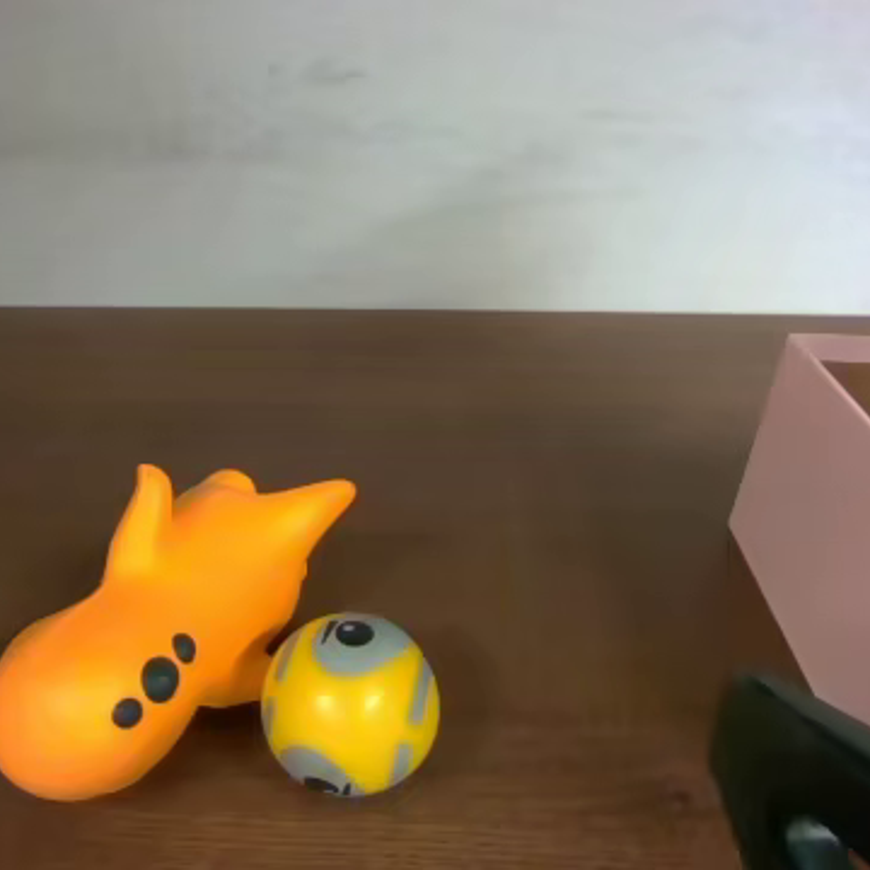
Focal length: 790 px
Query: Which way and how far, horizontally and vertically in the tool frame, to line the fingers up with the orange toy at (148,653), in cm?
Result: left: 6 centimeters, down: 10 centimeters
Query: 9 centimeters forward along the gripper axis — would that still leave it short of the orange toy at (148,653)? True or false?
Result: true
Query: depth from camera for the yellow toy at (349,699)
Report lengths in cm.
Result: 24 centimeters
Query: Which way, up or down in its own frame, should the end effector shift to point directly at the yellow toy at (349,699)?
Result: down
